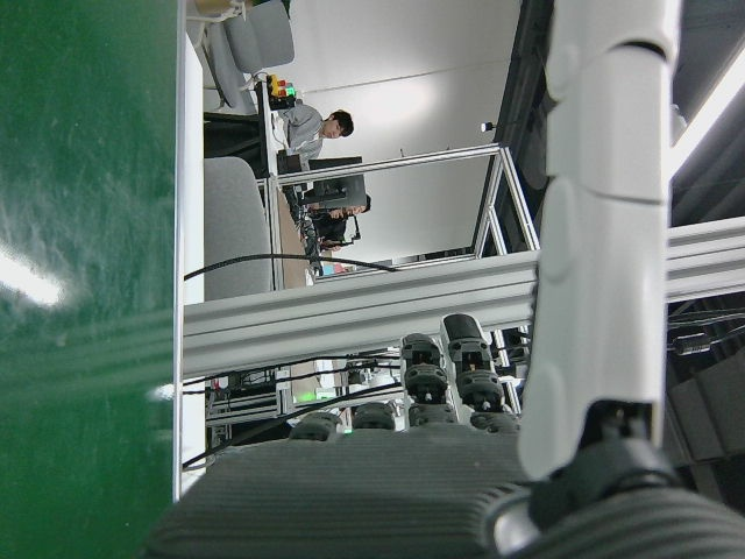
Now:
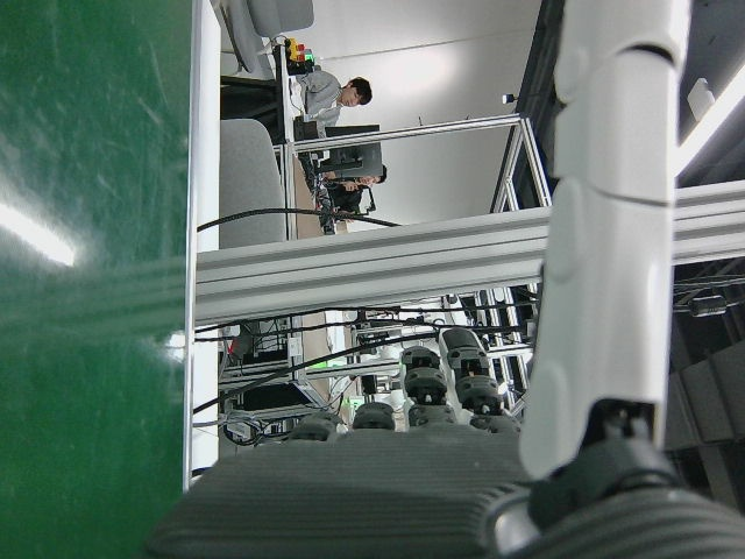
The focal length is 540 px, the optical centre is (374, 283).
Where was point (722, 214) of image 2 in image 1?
[701, 253]
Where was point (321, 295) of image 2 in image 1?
[311, 344]
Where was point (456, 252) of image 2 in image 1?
[444, 297]
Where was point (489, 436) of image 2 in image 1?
on the gripper
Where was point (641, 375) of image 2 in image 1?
on the gripper
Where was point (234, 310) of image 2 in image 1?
[223, 362]
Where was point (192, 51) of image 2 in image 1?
[177, 109]
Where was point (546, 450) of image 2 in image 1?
on the gripper
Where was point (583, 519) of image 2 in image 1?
on the gripper
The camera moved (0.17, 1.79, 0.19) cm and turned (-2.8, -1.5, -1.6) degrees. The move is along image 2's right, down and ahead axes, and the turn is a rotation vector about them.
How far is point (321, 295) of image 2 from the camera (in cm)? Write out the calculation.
In image 1: (311, 344)
Lens distortion: small
Without the rotation = (311, 344) rotated by (2.8, 1.5, 1.6) degrees = (324, 316)
Parallax in y = 316 - 295 = 21 px
Pixels from centre = 316 - 283 = 33 px
Depth = (focal length · move down - pixels from centre · move ahead) / parallax = (540 · 1.79 - 33 · 0.19) / 21 = (966.6 - 6.27) / 21 = 960.33 / 21 = 45.7 cm
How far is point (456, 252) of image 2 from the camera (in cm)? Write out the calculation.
In image 1: (444, 297)
Lens distortion: small
Without the rotation = (444, 297) rotated by (2.8, 1.5, 1.6) degrees = (458, 273)
Parallax in y = 273 - 252 = 21 px
Pixels from centre = 273 - 283 = -10 px
Depth = (focal length · move down - pixels from centre · move ahead) / parallax = (540 · 1.79 - (-10) · 0.19) / 21 = (966.6 - (-1.9)) / 21 = 968.5 / 21 = 46.1 cm
